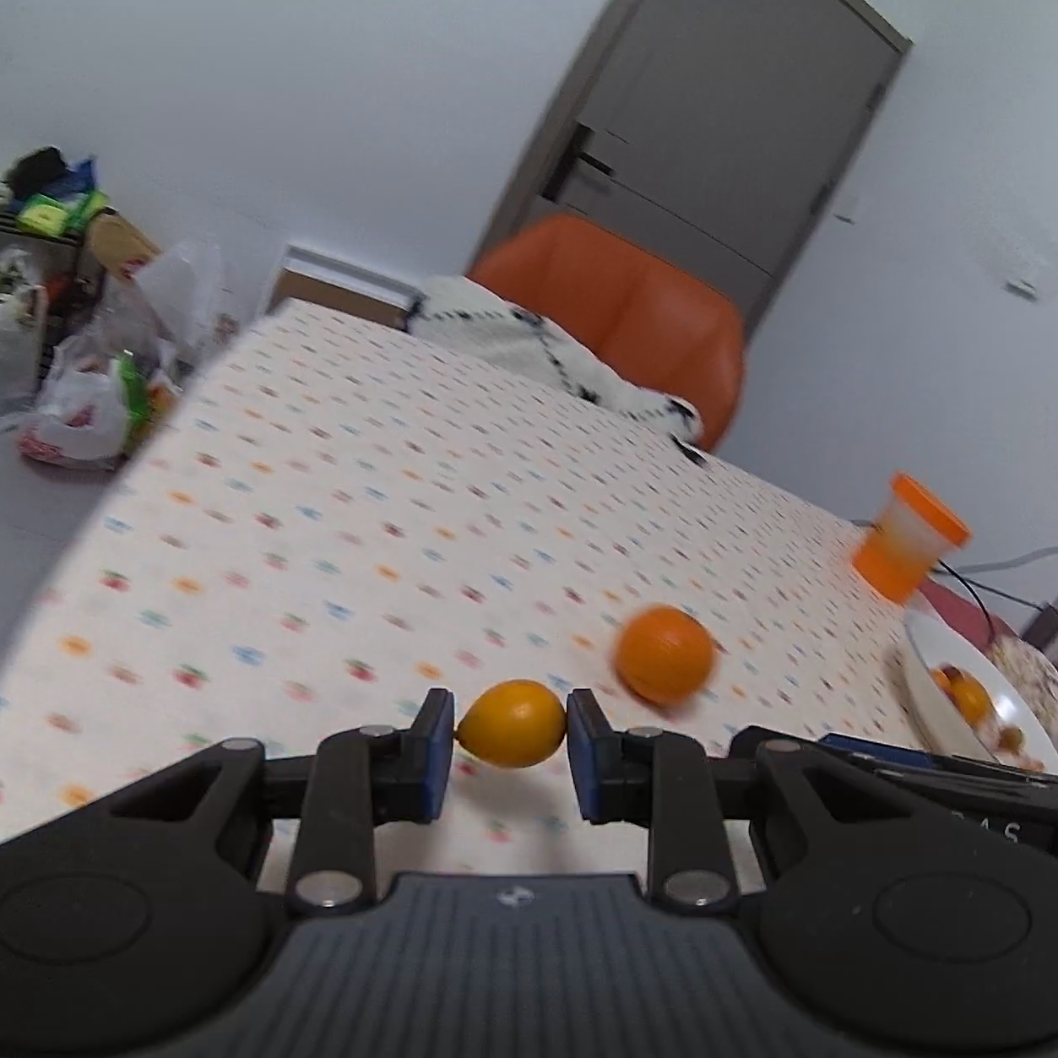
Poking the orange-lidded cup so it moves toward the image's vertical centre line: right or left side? Right
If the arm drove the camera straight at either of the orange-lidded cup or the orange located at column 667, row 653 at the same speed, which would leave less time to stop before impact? The orange
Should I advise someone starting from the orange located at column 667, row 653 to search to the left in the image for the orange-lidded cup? No
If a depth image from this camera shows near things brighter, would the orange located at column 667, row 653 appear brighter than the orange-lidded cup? Yes
